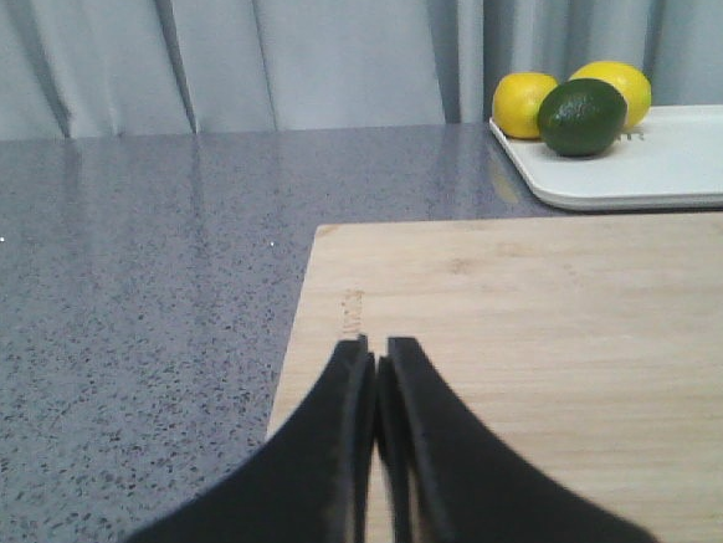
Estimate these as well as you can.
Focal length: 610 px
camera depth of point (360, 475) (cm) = 8.9
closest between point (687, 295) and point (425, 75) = point (687, 295)
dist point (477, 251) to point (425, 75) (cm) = 37.6
